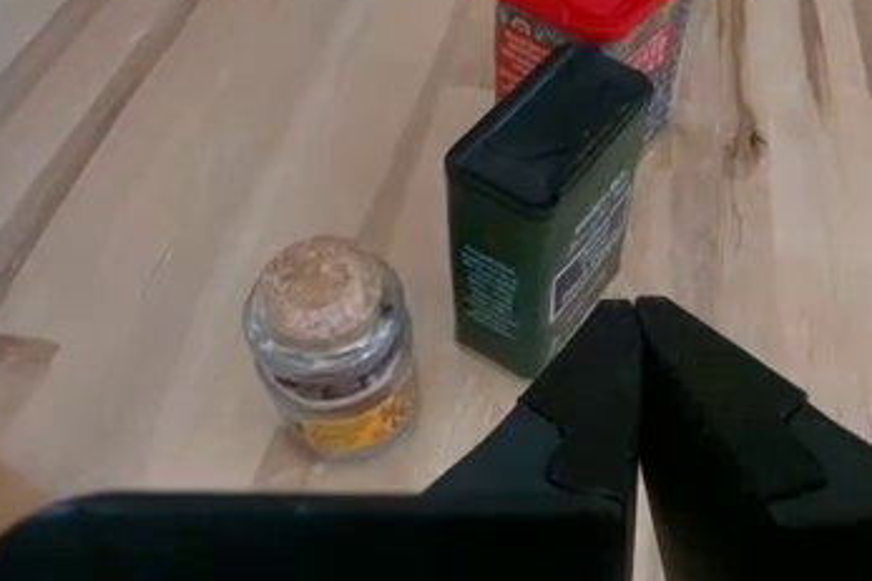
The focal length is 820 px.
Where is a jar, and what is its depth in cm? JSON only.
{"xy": [325, 308], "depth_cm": 19.3}
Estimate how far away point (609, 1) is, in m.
0.24
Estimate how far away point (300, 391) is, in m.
0.20
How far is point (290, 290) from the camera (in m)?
0.20
